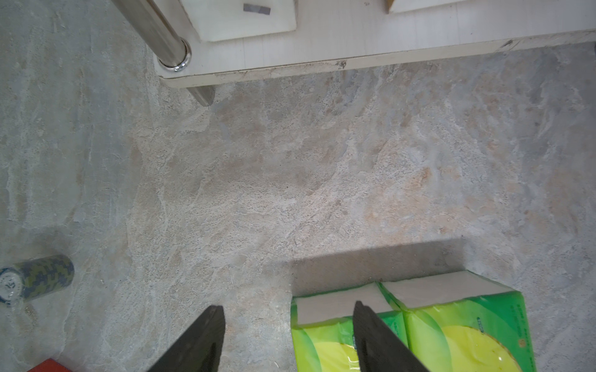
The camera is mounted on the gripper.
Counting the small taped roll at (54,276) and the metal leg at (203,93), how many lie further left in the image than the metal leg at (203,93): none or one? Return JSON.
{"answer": "one"}

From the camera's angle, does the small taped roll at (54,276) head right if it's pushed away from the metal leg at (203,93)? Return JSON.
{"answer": "no"}

